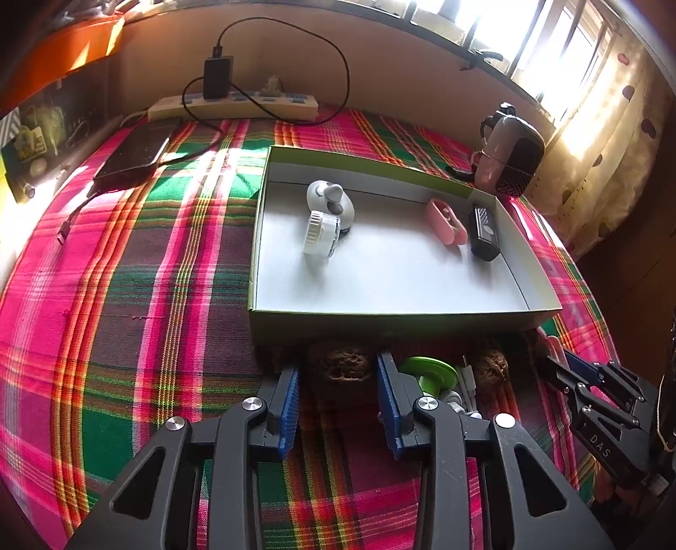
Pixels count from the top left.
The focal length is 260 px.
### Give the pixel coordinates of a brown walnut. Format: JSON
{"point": [340, 370]}

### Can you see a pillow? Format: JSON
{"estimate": false}

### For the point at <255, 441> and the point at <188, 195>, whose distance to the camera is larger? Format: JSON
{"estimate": "point at <188, 195>"}

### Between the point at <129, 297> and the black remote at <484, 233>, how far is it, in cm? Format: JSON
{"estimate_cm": 27.7}

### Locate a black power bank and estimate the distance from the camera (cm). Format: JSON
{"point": [135, 152], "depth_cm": 18.1}

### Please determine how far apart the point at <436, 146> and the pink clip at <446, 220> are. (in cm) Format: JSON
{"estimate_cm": 29.6}

